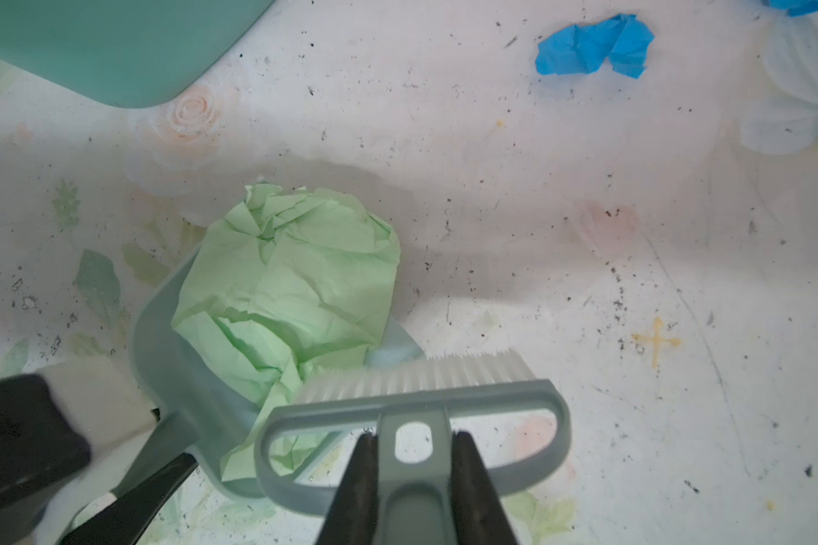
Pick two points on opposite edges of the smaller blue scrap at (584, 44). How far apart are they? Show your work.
Real size ~ 6.0 cm
Edge pixels: (540, 43), (648, 47)
Size in pixels = sqrt((648 - 540)**2 + (47 - 43)**2) = 108 px
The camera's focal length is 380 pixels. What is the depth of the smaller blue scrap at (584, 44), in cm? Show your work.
Depth = focal length * real size / size in pixels = 380 * 6.0 / 108 = 21.1 cm
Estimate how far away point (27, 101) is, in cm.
28.0
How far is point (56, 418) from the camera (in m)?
0.10
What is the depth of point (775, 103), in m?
0.22
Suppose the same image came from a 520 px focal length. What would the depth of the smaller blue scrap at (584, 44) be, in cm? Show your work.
Depth = focal length * real size / size in pixels = 520 * 6.0 / 108 = 28.9 cm
